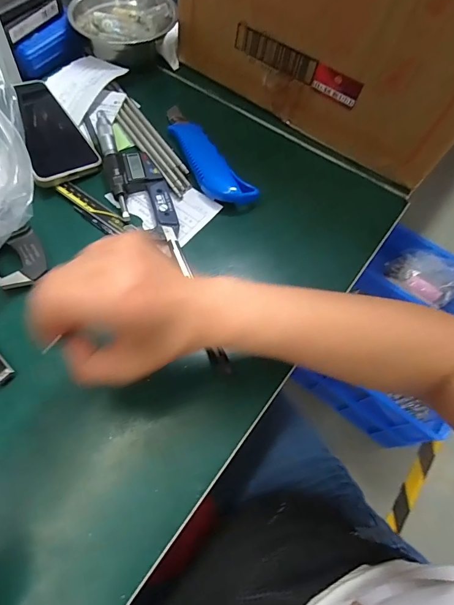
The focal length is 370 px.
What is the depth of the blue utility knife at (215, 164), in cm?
39.7
